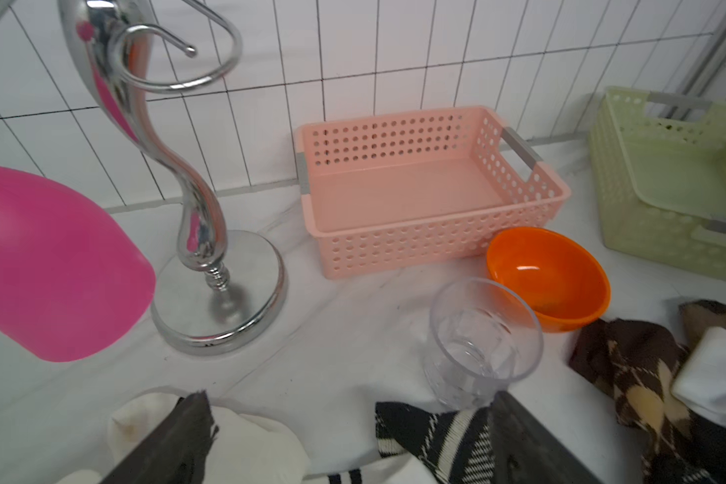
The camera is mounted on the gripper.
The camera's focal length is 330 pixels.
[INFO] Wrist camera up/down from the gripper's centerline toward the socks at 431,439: down
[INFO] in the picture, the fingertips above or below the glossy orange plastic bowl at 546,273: below
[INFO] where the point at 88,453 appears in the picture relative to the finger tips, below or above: below
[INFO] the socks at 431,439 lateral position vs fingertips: right by 7 cm
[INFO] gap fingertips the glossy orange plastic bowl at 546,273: 35 cm
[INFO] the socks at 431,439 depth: 25 cm
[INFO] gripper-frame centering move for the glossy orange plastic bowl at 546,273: right by 23 cm, down by 13 cm
